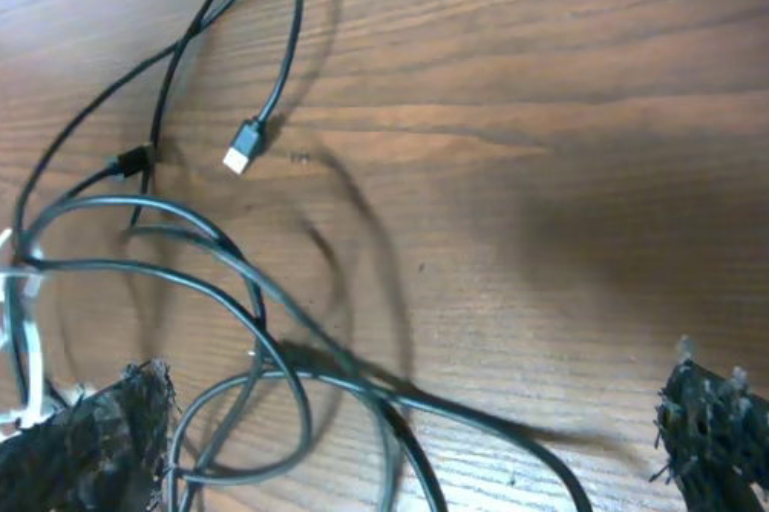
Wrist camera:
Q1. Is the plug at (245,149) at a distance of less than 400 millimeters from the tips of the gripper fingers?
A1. Yep

